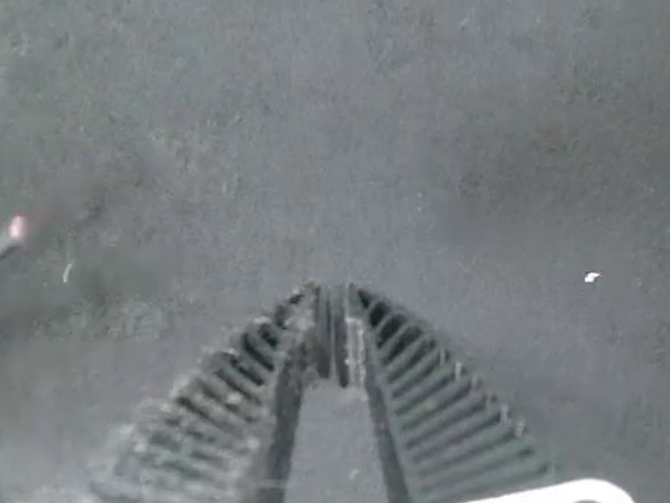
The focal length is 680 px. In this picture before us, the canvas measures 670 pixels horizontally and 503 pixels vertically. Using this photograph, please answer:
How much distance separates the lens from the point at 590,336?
7.39 inches

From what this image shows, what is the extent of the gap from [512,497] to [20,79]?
15.7 centimetres

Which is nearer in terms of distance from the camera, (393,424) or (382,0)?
(393,424)

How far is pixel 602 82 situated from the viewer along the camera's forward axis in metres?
0.176

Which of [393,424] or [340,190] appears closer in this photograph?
[393,424]

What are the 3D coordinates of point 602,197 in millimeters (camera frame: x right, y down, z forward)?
(73, -15, 181)

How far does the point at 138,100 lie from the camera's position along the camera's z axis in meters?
0.177

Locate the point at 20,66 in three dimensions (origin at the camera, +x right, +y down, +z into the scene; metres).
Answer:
(-0.079, -0.047, 0.175)

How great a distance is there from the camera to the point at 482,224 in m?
0.182

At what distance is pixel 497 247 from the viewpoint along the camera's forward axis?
0.183 meters

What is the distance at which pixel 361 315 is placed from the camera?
11.9 centimetres

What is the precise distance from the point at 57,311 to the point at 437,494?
0.438 feet

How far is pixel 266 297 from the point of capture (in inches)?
7.30

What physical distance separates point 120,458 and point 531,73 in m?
0.139

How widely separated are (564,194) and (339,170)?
0.062 m

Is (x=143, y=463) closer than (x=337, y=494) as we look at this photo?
Yes

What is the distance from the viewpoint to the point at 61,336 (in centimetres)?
18.6

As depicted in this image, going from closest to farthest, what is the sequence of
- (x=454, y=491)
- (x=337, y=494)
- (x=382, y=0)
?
(x=454, y=491) < (x=382, y=0) < (x=337, y=494)

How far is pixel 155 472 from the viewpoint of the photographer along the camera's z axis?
87mm

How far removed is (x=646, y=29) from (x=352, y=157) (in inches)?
3.39

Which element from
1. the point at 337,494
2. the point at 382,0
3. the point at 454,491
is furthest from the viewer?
the point at 337,494

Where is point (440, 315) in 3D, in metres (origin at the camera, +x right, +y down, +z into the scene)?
(0.029, 0.018, 0.187)
